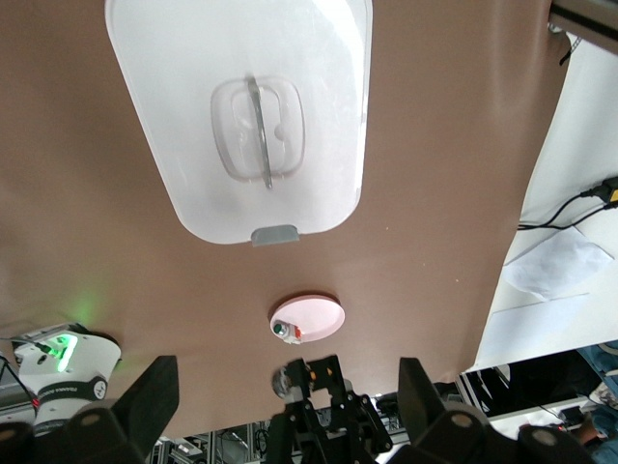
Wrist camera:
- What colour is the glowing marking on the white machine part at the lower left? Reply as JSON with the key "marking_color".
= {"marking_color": "green"}
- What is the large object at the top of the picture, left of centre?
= A white plastic bin
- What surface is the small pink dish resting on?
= A brown tabletop
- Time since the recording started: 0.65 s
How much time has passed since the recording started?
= 0.65 s have passed since the recording started.
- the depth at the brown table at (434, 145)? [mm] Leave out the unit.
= 640
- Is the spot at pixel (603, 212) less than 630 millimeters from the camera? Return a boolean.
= False
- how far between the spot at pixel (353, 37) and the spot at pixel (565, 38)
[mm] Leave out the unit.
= 388
